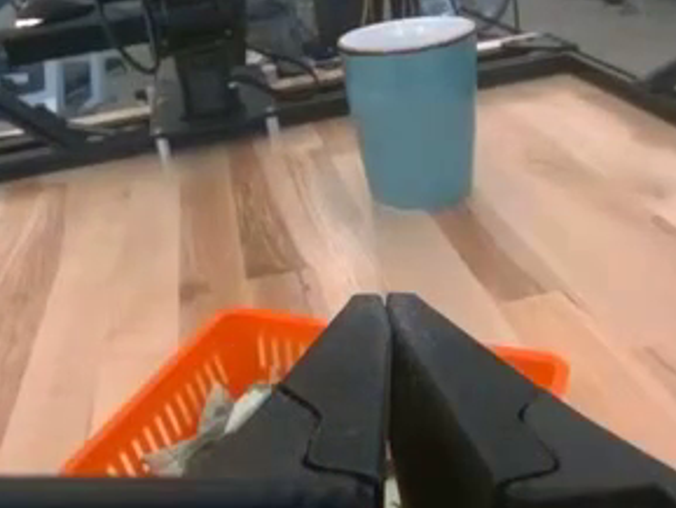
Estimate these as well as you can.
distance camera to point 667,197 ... 50.7 cm.
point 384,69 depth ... 49.2 cm.
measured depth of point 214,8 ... 68.0 cm.
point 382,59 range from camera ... 48.9 cm.
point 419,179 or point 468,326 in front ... Point 468,326.
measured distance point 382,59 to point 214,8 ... 25.7 cm.
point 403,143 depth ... 51.9 cm.
